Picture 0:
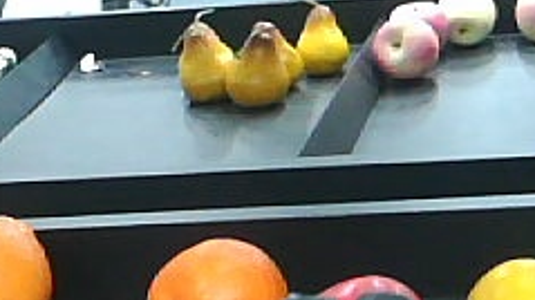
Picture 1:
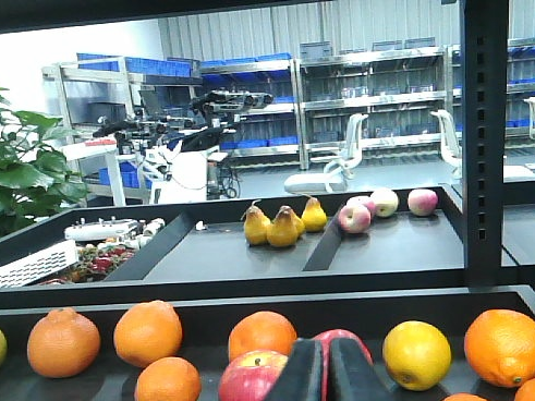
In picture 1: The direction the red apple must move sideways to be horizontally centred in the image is left.
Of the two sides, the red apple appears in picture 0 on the right.
